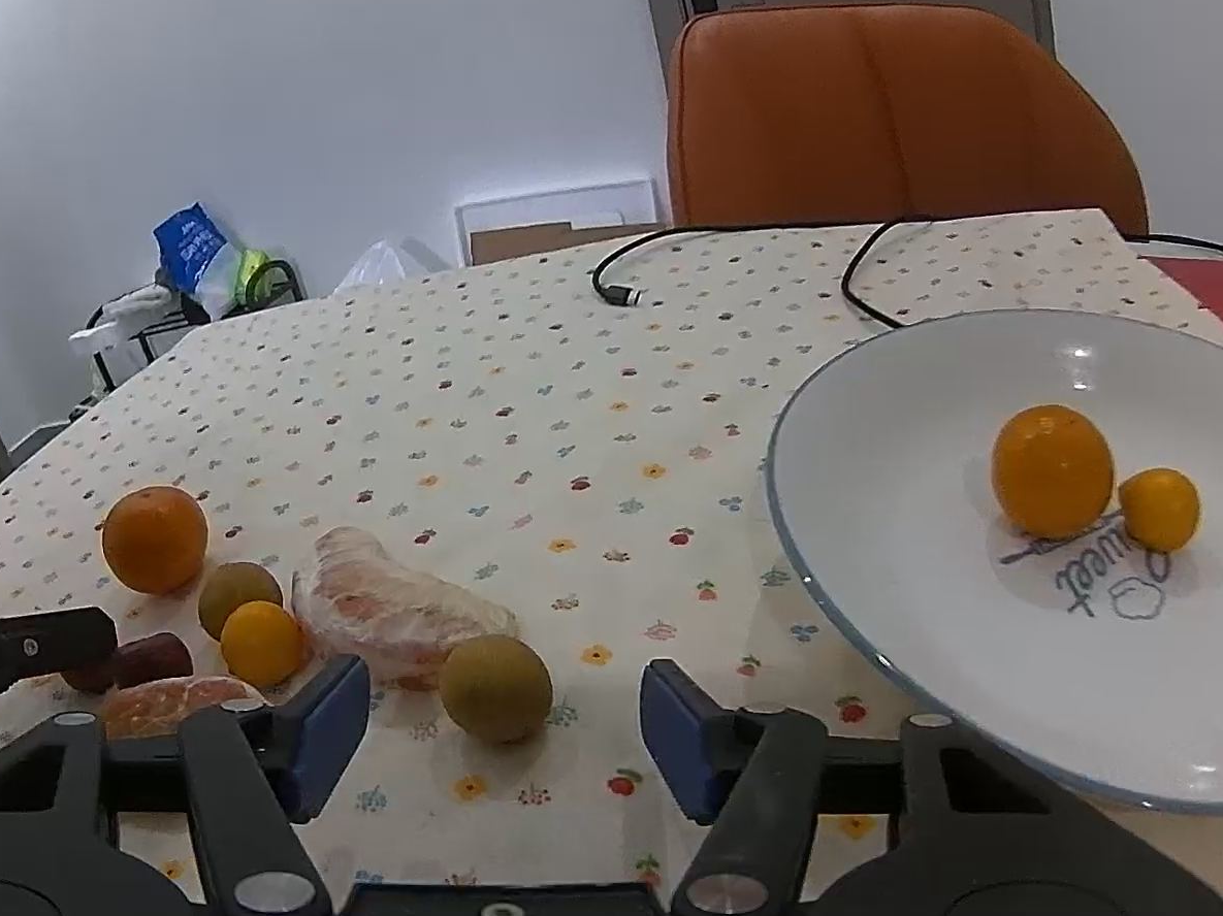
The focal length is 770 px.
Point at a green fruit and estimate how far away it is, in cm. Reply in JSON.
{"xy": [494, 683], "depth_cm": 17.4}
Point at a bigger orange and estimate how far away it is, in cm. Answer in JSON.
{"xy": [1051, 460], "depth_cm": 16.9}
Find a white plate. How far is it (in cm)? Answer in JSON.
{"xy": [1149, 679], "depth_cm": 13.5}
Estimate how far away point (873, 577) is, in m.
0.178
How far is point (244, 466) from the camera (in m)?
0.350
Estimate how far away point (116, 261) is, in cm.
203.6
